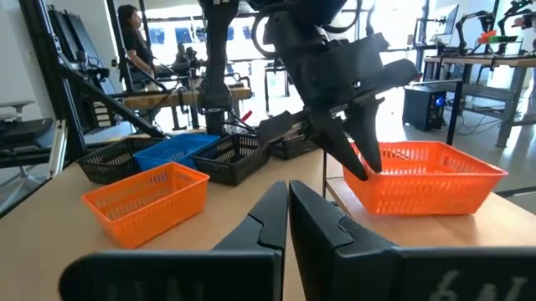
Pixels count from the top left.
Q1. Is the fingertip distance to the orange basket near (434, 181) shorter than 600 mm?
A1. yes

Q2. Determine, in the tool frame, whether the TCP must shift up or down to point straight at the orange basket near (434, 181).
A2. down

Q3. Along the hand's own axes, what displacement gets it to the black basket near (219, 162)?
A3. left 9.9 cm, down 13.9 cm, forward 37.0 cm

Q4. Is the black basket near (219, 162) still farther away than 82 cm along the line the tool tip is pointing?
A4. no

